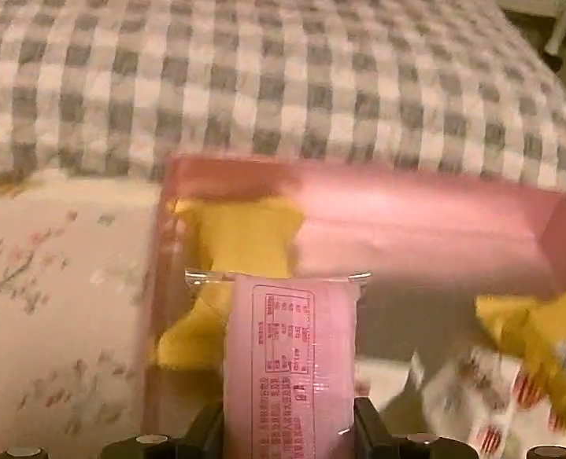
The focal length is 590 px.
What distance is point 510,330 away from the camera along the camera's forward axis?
27.7 cm

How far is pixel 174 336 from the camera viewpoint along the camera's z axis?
0.809 ft

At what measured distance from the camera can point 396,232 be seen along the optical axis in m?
0.353

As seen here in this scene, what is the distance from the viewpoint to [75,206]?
0.326 metres

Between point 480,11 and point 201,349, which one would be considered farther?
point 480,11

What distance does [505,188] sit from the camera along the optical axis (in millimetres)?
343

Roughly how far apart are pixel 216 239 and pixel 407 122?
15.7 centimetres

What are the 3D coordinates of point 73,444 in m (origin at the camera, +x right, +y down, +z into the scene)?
(-0.089, 0.090, 0.225)

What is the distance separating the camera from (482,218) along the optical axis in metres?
0.357

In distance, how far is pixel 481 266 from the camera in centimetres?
34.3

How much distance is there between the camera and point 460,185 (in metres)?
0.341

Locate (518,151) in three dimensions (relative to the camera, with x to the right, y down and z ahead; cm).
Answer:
(15.7, -5.4, 37.0)

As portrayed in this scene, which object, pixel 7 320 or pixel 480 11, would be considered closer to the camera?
pixel 7 320

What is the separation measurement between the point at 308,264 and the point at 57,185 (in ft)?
0.518

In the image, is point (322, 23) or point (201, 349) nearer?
point (201, 349)

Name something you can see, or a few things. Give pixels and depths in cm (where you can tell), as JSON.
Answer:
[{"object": "clear pink box", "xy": [371, 202]}, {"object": "grey checked blanket", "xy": [213, 68], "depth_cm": 34.3}, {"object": "pink snack packet", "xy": [292, 406], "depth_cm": 12.9}]

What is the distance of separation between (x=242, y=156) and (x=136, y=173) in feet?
0.242

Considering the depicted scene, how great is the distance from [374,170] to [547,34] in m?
1.558
